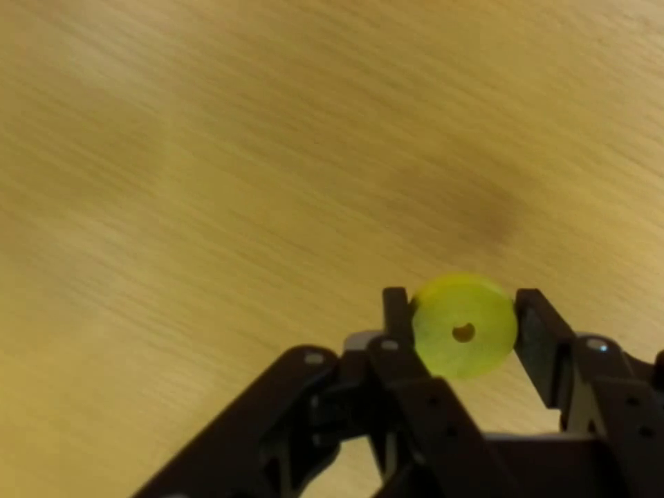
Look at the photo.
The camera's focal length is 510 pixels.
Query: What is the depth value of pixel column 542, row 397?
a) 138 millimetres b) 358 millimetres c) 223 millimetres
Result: a
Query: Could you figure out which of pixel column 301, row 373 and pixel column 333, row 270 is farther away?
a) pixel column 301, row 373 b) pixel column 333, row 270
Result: b
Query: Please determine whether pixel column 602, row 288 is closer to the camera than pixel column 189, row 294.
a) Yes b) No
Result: a
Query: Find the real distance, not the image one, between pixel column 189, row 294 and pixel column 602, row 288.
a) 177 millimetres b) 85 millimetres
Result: a
